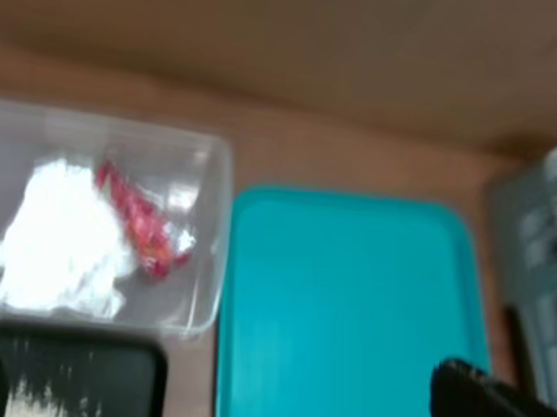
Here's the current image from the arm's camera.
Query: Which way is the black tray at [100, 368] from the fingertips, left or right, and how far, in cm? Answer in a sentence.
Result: That's 12.1 cm to the left.
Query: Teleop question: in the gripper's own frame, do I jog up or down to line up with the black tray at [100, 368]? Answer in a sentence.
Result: For pointing at the black tray at [100, 368], the required vertical shift in the end effector's frame is down.
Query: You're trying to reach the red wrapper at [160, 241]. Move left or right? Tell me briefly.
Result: Confirmed: left.
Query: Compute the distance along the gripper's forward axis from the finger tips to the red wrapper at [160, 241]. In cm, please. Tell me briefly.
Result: Still 33.8 cm.
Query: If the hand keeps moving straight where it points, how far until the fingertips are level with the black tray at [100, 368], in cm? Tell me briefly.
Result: Approximately 25.7 cm.
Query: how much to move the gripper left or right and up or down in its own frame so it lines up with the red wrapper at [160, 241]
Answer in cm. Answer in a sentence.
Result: Shift 6.5 cm to the left and 15.6 cm down.
